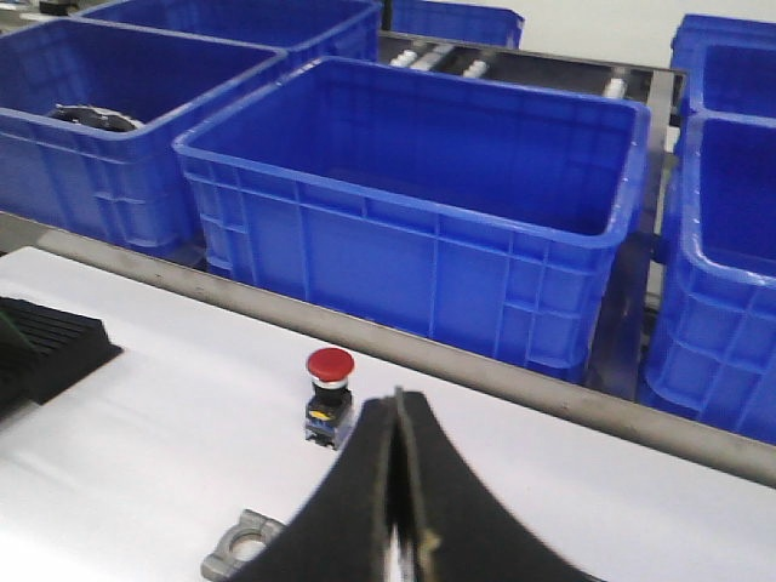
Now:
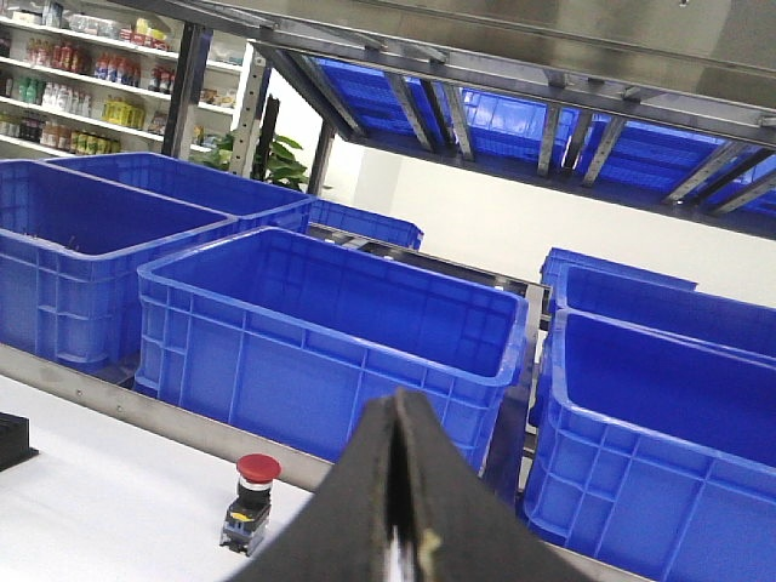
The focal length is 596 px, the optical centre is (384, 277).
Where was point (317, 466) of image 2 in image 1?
[404, 340]
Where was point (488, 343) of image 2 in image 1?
[600, 168]
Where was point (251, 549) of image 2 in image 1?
[338, 441]
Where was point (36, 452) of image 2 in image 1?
[120, 350]
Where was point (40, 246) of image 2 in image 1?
[73, 131]
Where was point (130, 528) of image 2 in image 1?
[215, 426]
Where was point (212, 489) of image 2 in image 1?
[296, 374]
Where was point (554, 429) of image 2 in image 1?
[683, 292]
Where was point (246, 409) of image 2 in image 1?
[322, 284]
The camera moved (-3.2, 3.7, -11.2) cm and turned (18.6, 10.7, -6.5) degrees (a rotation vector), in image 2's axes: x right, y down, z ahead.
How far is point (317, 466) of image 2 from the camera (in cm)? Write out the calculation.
Match in image 1: (404, 340)
Lens distortion: small
With the camera's turn undone = (404, 340) rotated by (-18.6, -10.7, 6.5) degrees = (268, 548)
Shift in y = 548 − 466 = 82 px
Pixels from centre = 548 − 277 = 271 px
Depth = (focal length × move down − pixels from centre × move ahead) ÷ shift = (596 × 3.7 − 271 × (-11.2)) ÷ 82 = (2205.2 − (-3035.2)) ÷ 82 = 5240.4 ÷ 82 = 63.9 cm
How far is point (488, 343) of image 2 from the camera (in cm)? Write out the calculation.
Match in image 1: (600, 168)
Lens distortion: small
With the camera's turn undone = (600, 168) rotated by (-18.6, -10.7, 6.5) degrees = (480, 382)
Shift in y = 382 − 343 = 39 px
Pixels from centre = 382 − 277 = 105 px
Depth = (focal length × move down − pixels from centre × move ahead) ÷ shift = (596 × 3.7 − 105 × (-11.2)) ÷ 39 = (2205.2 − (-1176)) ÷ 39 = 3381.2 ÷ 39 = 86.7 cm
